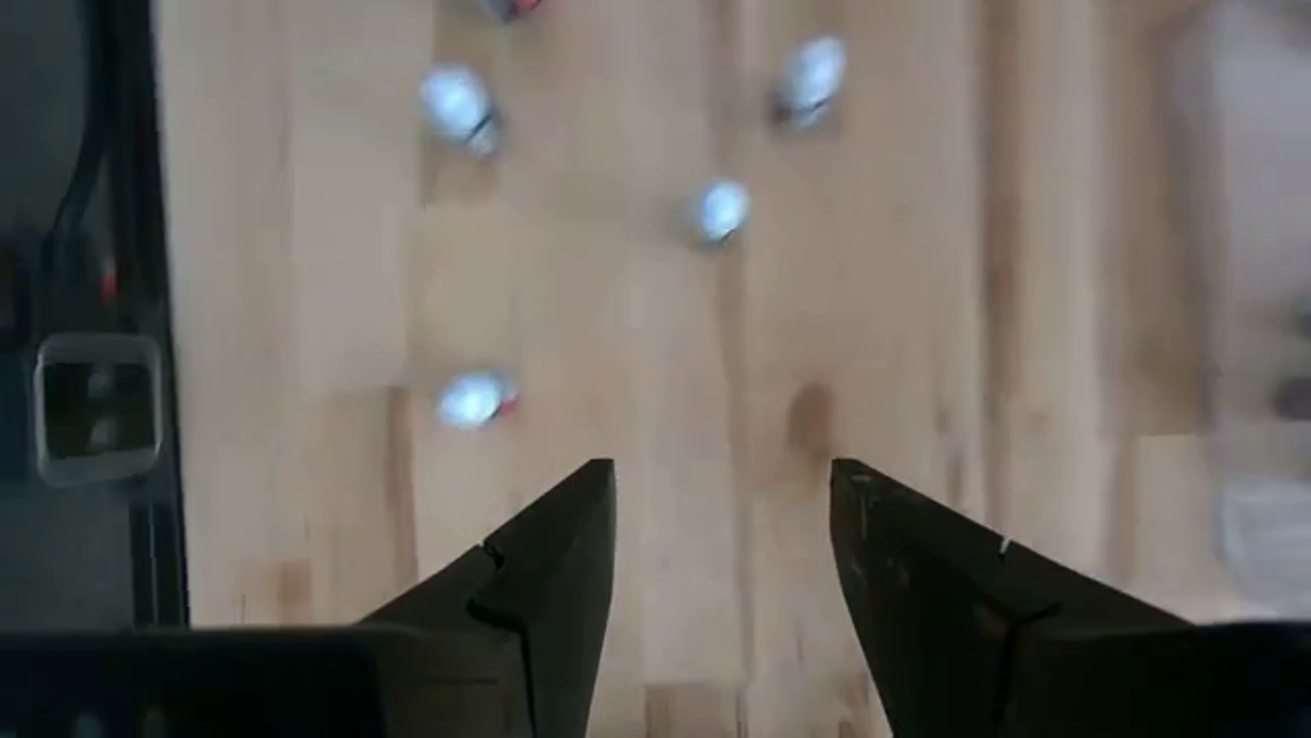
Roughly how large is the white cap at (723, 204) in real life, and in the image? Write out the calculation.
Physical size ≈ 1.8 cm
Opposite edges: (723, 181), (723, 238)
Size in the image = 238 − 181 = 57 px
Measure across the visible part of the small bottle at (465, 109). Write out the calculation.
Physical size ≈ 2.1 cm
Opposite edges: (432, 126), (487, 99)
Size in the image = √((487 − 432)² + (126 − 99)²) = 61 px
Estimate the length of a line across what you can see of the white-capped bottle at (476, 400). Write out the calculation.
Physical size ≈ 1.9 cm
Opposite edges: (476, 372), (476, 427)
Size in the image = 427 − 372 = 55 px
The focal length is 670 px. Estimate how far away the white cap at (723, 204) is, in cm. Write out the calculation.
Depth = focal length × physical size ÷ size in the image = 670 × 1.8 ÷ 57 = 21.2 cm
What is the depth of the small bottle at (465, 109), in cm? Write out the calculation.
Depth = focal length × physical size ÷ size in the image = 670 × 2.1 ÷ 61 = 23.1 cm
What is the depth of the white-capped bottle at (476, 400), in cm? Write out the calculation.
Depth = focal length × physical size ÷ size in the image = 670 × 1.9 ÷ 55 = 23.1 cm
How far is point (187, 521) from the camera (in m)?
0.264
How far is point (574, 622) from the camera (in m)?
0.077
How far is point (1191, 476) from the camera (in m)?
0.247
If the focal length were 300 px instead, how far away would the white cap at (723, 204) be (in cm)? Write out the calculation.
Depth = focal length × physical size ÷ size in the image = 300 × 1.8 ÷ 57 = 9.5 cm
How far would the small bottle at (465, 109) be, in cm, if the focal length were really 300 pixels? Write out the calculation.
Depth = focal length × physical size ÷ size in the image = 300 × 2.1 ÷ 61 = 10.3 cm
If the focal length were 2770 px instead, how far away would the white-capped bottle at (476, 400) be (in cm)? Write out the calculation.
Depth = focal length × physical size ÷ size in the image = 2770 × 1.9 ÷ 55 = 95.7 cm
